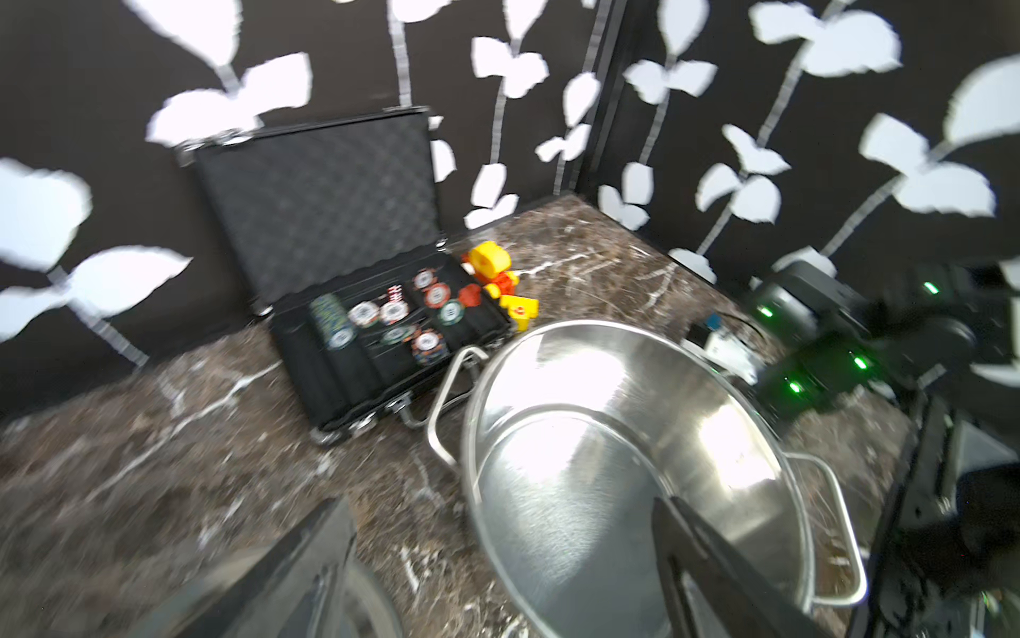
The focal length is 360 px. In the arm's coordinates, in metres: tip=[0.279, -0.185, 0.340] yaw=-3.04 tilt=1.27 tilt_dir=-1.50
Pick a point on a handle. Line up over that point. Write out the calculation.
Handle: pixel (844, 521)
Going straight down, the gripper lands: below the picture
Error right in the picture ≈ 0.259 m
Error up in the picture ≈ 0.048 m
Picture right, in the arm's axes = (cos(yaw), sin(yaw)) = (cos(-3.04), sin(-3.04)) = (-0.995, -0.101)
Picture up, in the arm's axes = (-sin(yaw), cos(yaw)) = (0.101, -0.995)
Move = error right * picture right + error up * picture up = 0.259 * (-0.995, -0.101) + 0.048 * (0.101, -0.995) = (-0.253, -0.074) m
New position = tip + move = (0.279, -0.185) + (-0.253, -0.074) = (0.026, -0.259) m
Length of the move = sqrt((-0.253)^2 + (-0.074)^2) = 0.264 m
Lined up already (within 0.02 m)? 0.264 >= 0.02, so no
